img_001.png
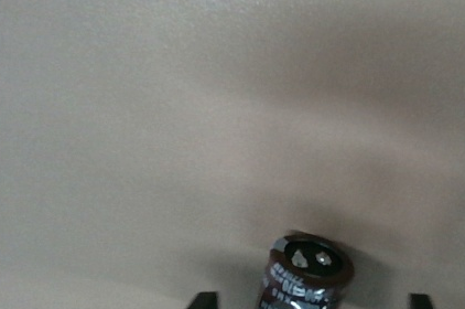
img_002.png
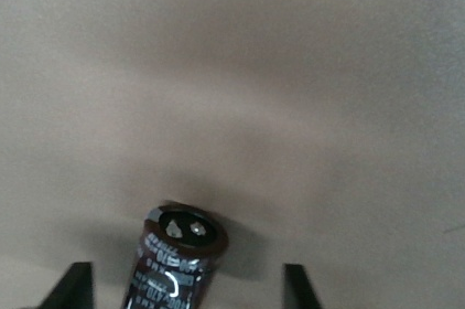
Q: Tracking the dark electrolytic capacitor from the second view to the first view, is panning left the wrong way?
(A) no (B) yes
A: (B) yes
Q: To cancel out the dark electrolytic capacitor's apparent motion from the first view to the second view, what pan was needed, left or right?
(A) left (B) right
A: (A) left
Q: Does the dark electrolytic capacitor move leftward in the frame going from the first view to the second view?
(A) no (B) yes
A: (B) yes
